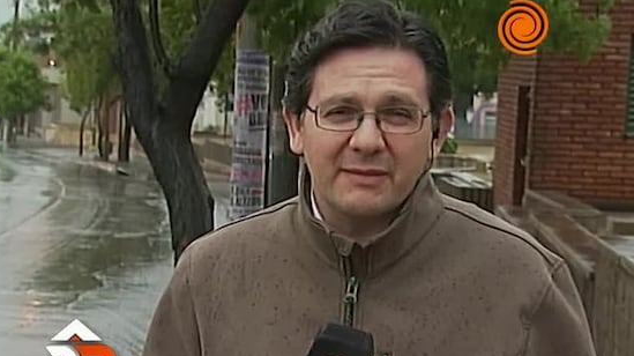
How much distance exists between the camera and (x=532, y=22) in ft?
13.6

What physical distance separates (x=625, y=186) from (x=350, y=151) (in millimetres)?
5814

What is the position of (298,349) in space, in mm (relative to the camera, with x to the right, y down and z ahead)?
(-24, 220, 1646)

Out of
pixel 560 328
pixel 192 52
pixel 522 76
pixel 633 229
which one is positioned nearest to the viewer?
pixel 560 328

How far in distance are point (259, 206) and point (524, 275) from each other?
2437mm

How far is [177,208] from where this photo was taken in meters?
4.02

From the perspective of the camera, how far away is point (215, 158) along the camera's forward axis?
4.46 metres

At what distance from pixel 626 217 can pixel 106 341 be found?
3.69 meters

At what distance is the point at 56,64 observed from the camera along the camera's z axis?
4.77 meters

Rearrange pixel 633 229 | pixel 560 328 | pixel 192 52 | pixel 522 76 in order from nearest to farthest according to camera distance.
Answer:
pixel 560 328 → pixel 192 52 → pixel 633 229 → pixel 522 76

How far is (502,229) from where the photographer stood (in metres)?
1.69

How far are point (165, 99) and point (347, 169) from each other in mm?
2396

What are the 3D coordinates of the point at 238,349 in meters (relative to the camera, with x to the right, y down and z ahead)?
(-0.10, 0.22, 1.67)

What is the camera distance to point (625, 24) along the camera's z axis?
23.0 feet

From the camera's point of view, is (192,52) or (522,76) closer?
(192,52)

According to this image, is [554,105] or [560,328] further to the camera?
[554,105]

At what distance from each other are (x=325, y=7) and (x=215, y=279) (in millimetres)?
2034

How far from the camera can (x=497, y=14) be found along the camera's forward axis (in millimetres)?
3826

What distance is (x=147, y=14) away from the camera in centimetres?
402

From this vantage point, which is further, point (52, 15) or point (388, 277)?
point (52, 15)

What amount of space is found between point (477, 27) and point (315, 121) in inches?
86.7

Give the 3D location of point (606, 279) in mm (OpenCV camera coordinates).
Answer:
(1141, 398, 5078)

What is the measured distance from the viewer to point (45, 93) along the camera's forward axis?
507cm
